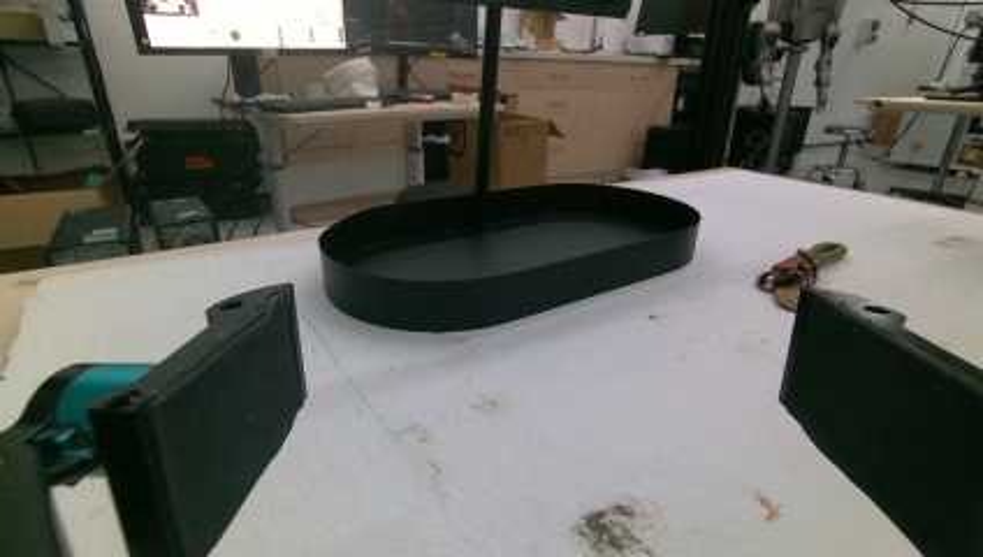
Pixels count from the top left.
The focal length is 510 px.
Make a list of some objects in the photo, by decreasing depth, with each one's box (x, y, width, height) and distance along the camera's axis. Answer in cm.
- black office chair: [807, 125, 65, 65], 340.3 cm
- black plastic crate: [128, 118, 134, 102], 242.2 cm
- cardboard box: [447, 111, 116, 77], 229.6 cm
- cardboard box: [0, 165, 123, 107], 189.1 cm
- black keyboard: [380, 88, 72, 16], 180.6 cm
- black keyboard: [255, 97, 111, 17], 152.8 cm
- black oval tray: [320, 183, 380, 149], 37.1 cm
- brown green keychain: [756, 241, 93, 70], 34.0 cm

